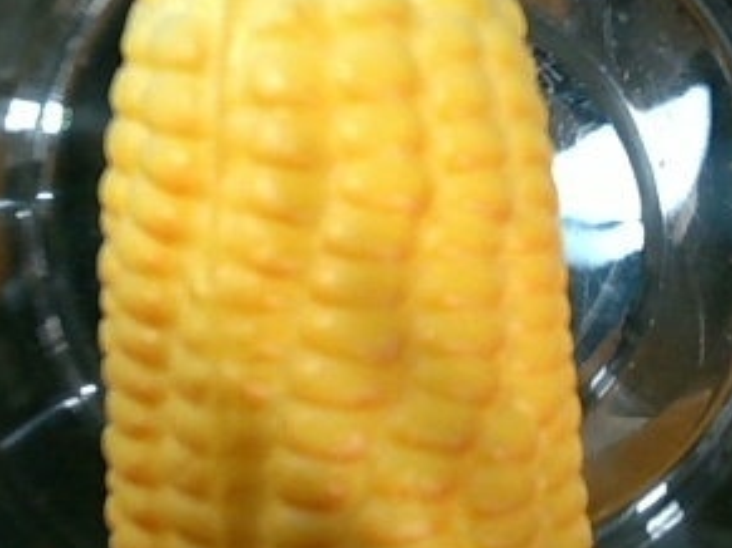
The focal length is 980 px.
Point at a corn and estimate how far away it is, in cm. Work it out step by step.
Pixel: (345, 297)
Endpoints: (100, 228), (555, 212)
Size in pixels = sqrt((555 - 100)^2 + (228 - 212)^2) = 455 px
Real size ≈ 4.2 cm
Distance from the camera = focal length * real size / size in pixels = 980 * 4.2 / 455 = 9.0 cm
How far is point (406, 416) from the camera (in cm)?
8.6
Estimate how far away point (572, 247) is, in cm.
27.3
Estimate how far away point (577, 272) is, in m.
0.28
